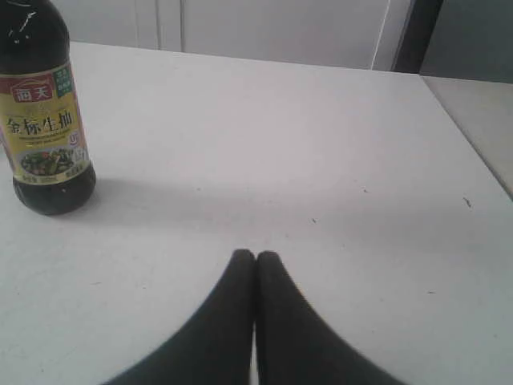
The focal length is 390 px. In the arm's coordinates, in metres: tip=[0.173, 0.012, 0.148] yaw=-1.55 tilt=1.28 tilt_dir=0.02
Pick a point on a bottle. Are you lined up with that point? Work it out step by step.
Bottle: at (42, 130)
Where the gripper would land if it went straight down: below the picture
Gap right in the picture ≈ -0.157 m
Gap up in the picture ≈ 0.183 m
Picture right, in the arm's axes = (cos(yaw), sin(yaw)) = (cos(-1.55), sin(-1.55)) = (0.021, -1.000)
Picture up, in the arm's axes = (-sin(yaw), cos(yaw)) = (1.000, 0.021)
Move = gap right · picture right + gap up · picture up = -0.157 · (0.021, -1.000) + 0.183 · (1.000, 0.021) = (0.180, 0.161) m
New position = tip + move = (0.173, 0.012) + (0.180, 0.161) = (0.353, 0.173) m
Length of the move = √(0.180² + 0.161²) = 0.241 m
Lined up (within 0.02 m)? 0.241 ≥ 0.02, so no
